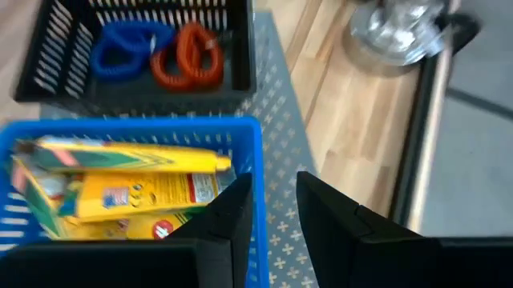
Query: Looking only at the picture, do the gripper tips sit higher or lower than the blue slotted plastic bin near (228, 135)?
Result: The gripper tips are lower in the picture.
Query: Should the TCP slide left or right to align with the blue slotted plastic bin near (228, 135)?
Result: Left!
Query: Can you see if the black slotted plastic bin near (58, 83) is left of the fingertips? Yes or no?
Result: Yes.
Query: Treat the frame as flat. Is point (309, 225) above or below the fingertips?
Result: In the frame, point (309, 225) is below the fingertips.
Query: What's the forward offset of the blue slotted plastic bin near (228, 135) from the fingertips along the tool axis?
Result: Something like 6.8 centimeters.
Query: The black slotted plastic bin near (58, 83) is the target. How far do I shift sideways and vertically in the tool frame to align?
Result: It's 16.0 centimeters to the left and 2.9 centimeters up.
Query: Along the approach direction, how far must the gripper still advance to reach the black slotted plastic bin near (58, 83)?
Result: 10.2 centimeters or so.
